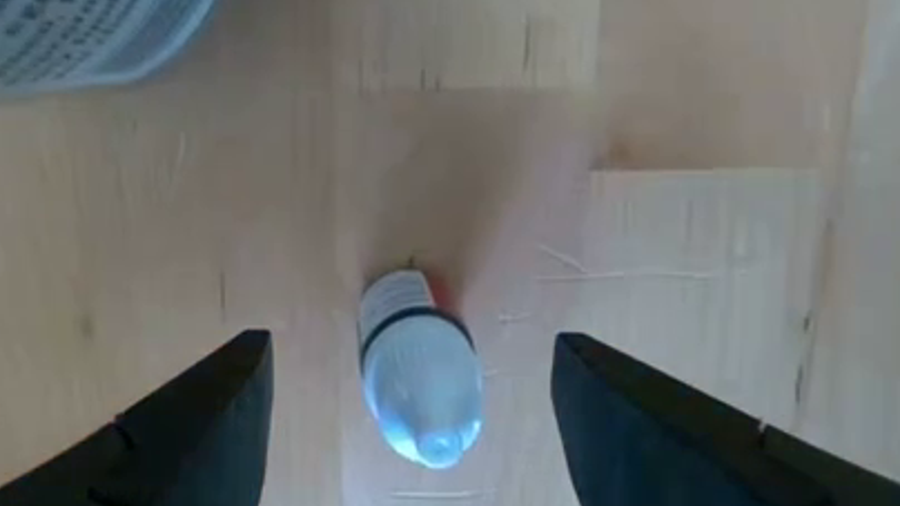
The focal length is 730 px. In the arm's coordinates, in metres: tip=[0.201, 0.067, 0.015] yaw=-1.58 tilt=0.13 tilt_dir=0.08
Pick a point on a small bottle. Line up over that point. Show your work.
Small bottle: pixel (419, 368)
Spot straight below the gripper: (423, 364)
Error right in the picture ≈ -0.001 m
Error up in the picture ≈ 0.001 m
Picture right, in the arm's axes = (cos(yaw), sin(yaw)) = (cos(-1.58), sin(-1.58)) = (-0.009, -1.000)
Picture up, in the arm's axes = (-sin(yaw), cos(yaw)) = (1.000, -0.009)
Move = error right × picture right + error up × picture up = -0.001 × (-0.009, -1.000) + 0.001 × (1.000, -0.009) = (0.001, 0.001) m
Target = tip + move = (0.201, 0.067) + (0.001, 0.001) = (0.202, 0.068) m
Distance to move = √(0.001² + 0.001²) = 0.001 m
Lined up before moving (within 0.02 m)? 0.001 < 0.02, so yes
